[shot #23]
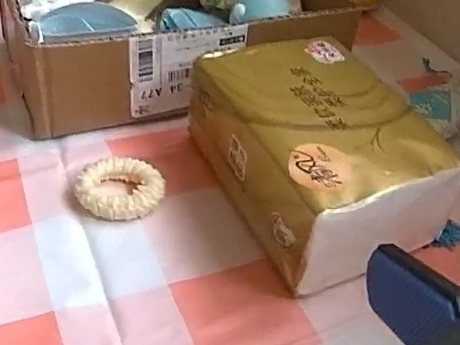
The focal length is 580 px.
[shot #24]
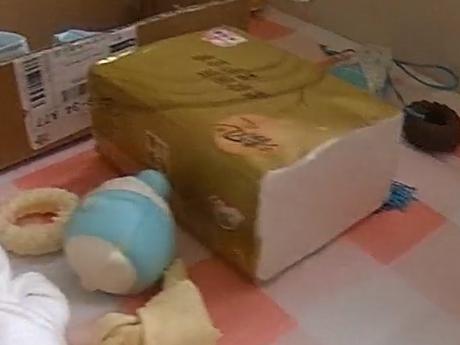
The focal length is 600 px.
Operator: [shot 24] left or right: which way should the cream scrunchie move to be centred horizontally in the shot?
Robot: Right
